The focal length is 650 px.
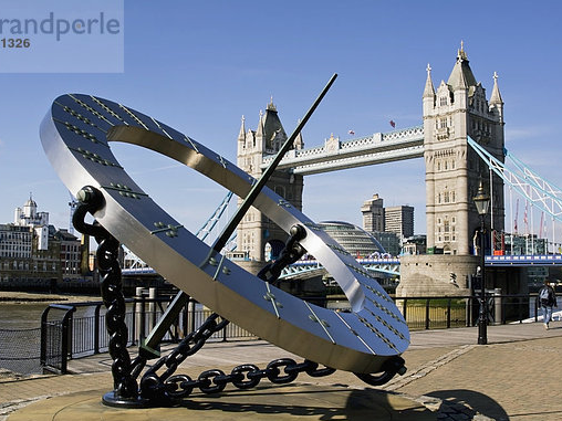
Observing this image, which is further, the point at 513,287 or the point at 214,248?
the point at 513,287

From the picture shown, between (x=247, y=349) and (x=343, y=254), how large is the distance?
171 inches

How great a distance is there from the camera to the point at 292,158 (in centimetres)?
6757

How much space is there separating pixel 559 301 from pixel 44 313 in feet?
169

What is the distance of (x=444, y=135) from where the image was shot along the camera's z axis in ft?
174

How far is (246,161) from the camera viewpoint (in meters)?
76.6

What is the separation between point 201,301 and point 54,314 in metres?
29.3

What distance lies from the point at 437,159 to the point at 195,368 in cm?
4706

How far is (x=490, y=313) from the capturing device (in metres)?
19.2

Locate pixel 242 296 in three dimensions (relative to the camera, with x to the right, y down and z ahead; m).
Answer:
(-0.25, 0.56, 4.29)

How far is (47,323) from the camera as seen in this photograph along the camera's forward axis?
871cm

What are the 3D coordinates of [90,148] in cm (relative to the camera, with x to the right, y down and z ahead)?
(-156, -51, 539)

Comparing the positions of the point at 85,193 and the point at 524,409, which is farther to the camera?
the point at 524,409

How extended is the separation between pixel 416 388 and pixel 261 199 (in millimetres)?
2781

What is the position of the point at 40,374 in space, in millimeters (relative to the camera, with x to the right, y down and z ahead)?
(-3092, 2104, 8446)

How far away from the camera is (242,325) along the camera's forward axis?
430cm

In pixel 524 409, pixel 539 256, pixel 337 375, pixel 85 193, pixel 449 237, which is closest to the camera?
pixel 85 193

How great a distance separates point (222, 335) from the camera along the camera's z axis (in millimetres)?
13579

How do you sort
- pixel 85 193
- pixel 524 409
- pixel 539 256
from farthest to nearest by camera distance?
pixel 539 256 → pixel 524 409 → pixel 85 193

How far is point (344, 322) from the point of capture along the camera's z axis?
16.8 feet

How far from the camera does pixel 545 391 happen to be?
283 inches

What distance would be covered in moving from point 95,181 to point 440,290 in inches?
1635

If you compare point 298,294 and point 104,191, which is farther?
point 298,294
